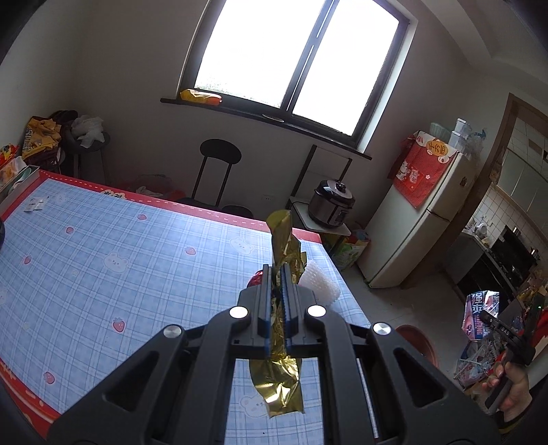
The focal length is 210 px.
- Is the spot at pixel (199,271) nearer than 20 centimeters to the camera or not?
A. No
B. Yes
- A. No
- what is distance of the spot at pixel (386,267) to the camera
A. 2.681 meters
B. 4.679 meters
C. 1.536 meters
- C. 1.536 meters
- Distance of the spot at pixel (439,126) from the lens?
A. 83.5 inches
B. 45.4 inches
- B. 45.4 inches
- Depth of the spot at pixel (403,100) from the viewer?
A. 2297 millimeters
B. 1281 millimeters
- B. 1281 millimeters
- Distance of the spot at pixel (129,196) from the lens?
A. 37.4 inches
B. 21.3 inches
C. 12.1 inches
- B. 21.3 inches
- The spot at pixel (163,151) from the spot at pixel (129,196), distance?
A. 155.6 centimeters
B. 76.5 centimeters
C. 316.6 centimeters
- B. 76.5 centimeters
